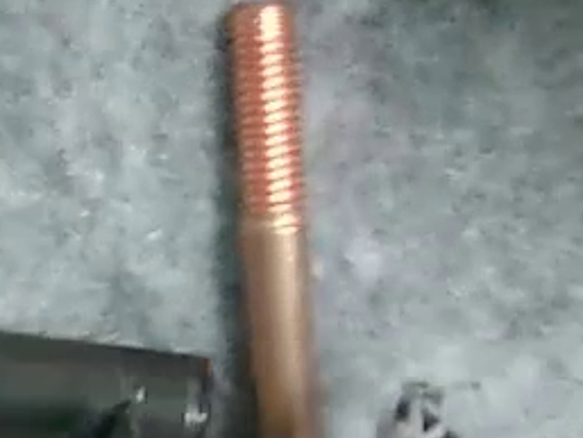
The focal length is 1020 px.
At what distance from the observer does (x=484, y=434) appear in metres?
0.152

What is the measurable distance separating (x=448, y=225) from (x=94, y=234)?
5.1 centimetres

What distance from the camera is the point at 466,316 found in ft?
0.484

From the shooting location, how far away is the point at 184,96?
144 mm

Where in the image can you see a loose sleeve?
(82, 398)

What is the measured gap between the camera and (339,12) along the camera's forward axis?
5.49 inches

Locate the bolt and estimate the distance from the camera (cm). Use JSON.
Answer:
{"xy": [277, 268], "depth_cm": 14.1}

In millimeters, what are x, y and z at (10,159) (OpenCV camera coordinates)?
(-42, -9, 149)

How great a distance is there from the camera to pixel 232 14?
13.8 centimetres

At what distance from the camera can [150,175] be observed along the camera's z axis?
14.7 cm

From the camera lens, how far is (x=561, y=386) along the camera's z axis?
0.149 metres

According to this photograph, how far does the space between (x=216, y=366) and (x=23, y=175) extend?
4.1cm

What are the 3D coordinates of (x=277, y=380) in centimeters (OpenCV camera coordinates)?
(-0.2, 2.3, 14.3)

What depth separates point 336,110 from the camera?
14.2 centimetres

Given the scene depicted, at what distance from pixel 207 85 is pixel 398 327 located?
4.4 centimetres

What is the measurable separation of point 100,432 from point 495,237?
0.061 m
